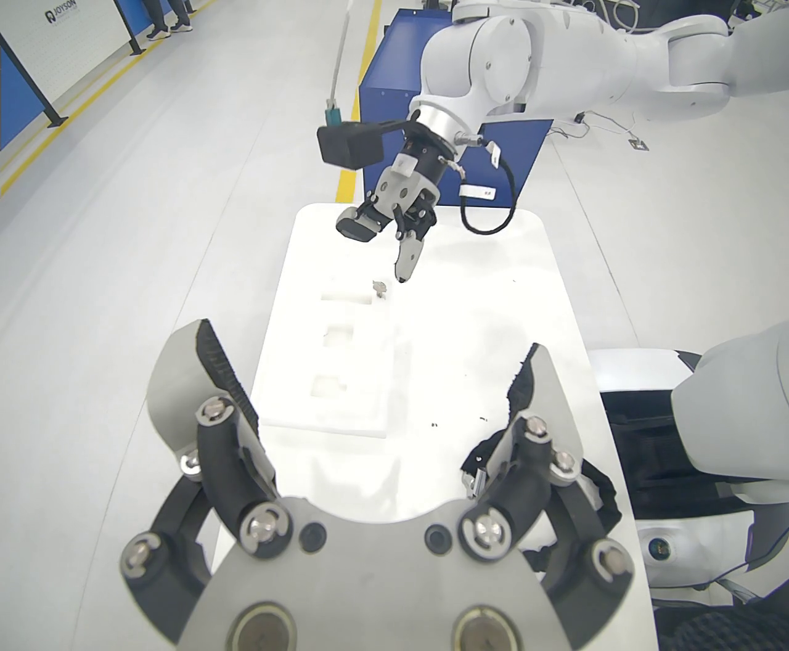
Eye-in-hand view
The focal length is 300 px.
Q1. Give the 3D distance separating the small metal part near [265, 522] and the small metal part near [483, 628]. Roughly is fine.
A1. Approx. 4 cm.

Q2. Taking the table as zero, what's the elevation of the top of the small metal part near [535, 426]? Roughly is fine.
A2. Approx. 40 cm.

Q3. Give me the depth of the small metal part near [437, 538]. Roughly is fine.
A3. Approx. 6 cm.

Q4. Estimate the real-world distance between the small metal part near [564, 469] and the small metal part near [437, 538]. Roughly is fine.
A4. Approx. 4 cm.

